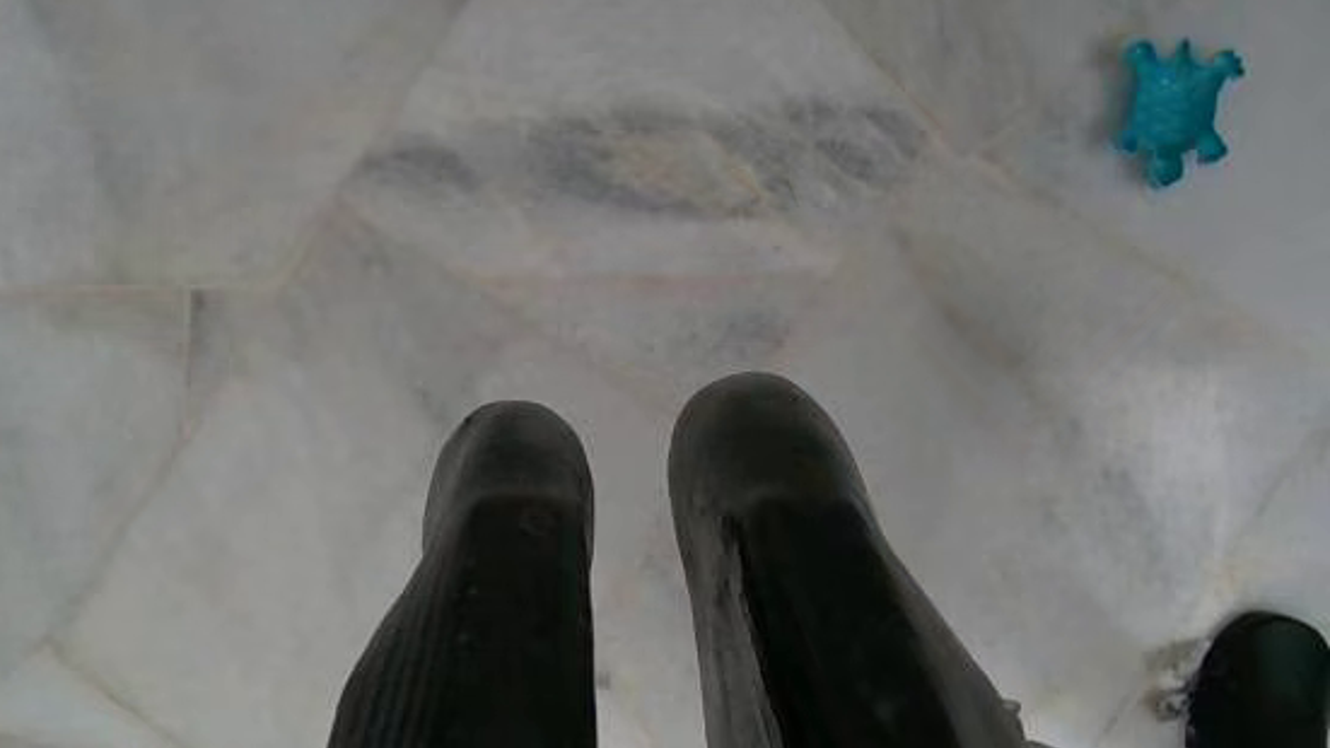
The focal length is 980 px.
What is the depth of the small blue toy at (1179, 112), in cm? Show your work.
Physical size ≈ 8.8 cm
Edge pixels: (1172, 181), (1187, 42)
Size in the image = √((1187 - 1172)² + (181 - 42)²) = 140 px
Distance from the camera = focal length · physical size / size in the image = 980 · 8.8 / 140 = 61.6 cm
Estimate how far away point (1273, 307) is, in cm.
61.8
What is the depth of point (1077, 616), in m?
0.622
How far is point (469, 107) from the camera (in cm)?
68.2
